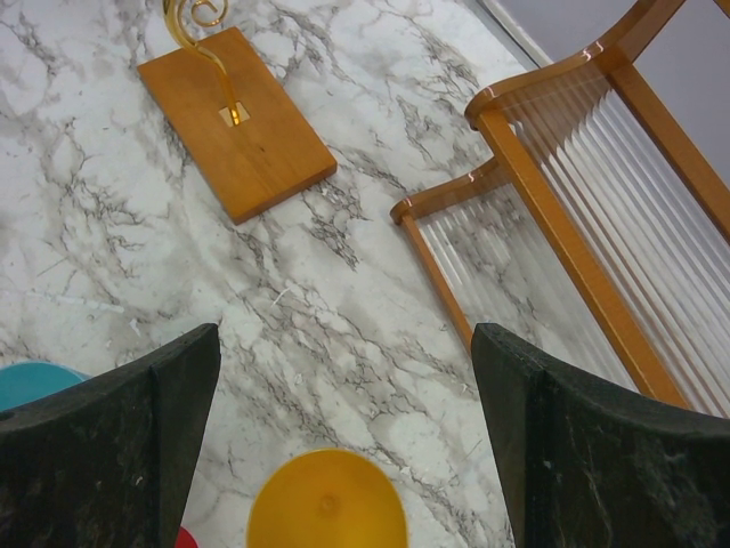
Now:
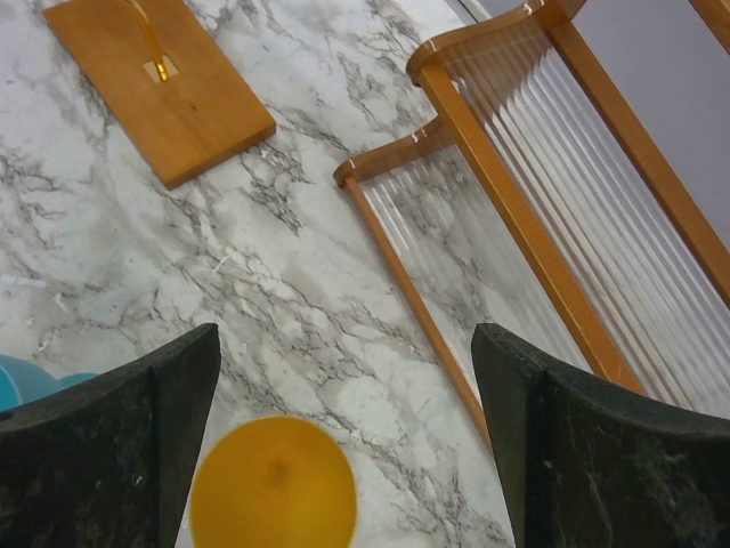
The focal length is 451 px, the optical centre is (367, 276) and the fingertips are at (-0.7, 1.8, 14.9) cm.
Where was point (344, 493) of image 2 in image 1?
[395, 531]
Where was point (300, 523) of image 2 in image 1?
out of view
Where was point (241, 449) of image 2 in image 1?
[295, 479]
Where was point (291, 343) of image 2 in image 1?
[345, 375]
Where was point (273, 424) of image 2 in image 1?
[325, 456]
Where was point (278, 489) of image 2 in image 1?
[330, 523]
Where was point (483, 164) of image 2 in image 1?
[538, 203]
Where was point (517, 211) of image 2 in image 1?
[574, 252]
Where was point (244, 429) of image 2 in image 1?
[298, 461]
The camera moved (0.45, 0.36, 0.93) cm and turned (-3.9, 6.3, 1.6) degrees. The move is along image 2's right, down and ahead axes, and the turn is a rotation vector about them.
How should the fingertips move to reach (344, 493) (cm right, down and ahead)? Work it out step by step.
Match in image 1: (395, 531)
Lens distortion: small
Corrected for the turn = (395, 531) rotated by (3.9, -6.3, -1.6) degrees = (352, 491)
Parallax in x = 352 - 344 = 8 px, too small to triangulate
Estimated depth ≈ 24.2 cm
Right of the camera ≈ -1.2 cm
Down from the camera ≈ 11.8 cm
Offset = (right, down, depth) - fingertips = (-1.2, 11.8, 24.2) - (-0.7, 1.8, 14.9) = (-0.5, 10.0, 9.3) cm
Would the fingertips close on that exact spot? no
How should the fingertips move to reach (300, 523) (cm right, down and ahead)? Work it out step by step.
Match in image 1: out of view, so can't triangulate
Estimated depth ≈ 27.3 cm
Right of the camera ≈ -4.1 cm
Down from the camera ≈ 15.1 cm
Offset = (right, down, depth) - fingertips = (-4.1, 15.1, 27.3) - (-0.7, 1.8, 14.9) = (-3.4, 13.3, 12.4) cm
Would the fingertips close on that exact spot? no
